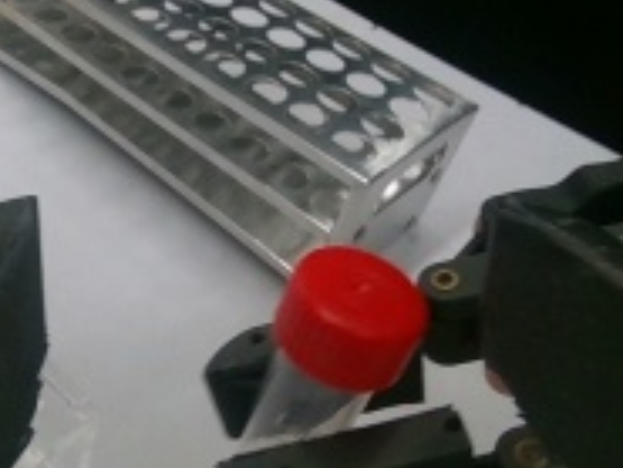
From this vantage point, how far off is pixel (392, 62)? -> Looks like 14.2 inches.
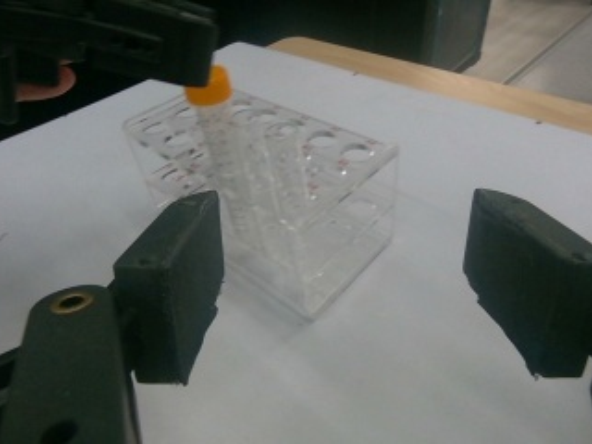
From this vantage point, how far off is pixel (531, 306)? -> Looks like 3.0 inches.
